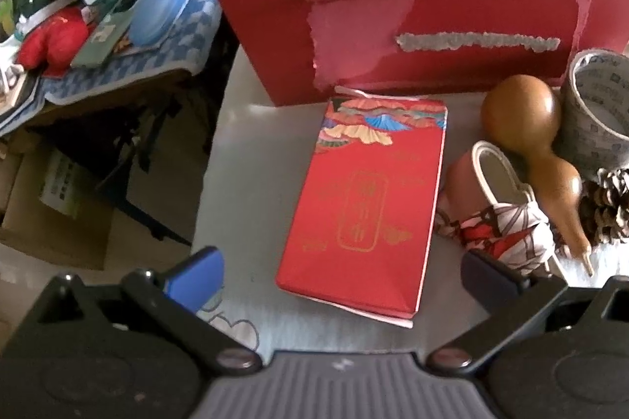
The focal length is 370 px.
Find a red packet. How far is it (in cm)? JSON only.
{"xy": [364, 199], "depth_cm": 21.5}
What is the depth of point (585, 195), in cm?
21.1
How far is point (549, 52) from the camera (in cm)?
23.7
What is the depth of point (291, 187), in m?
0.279
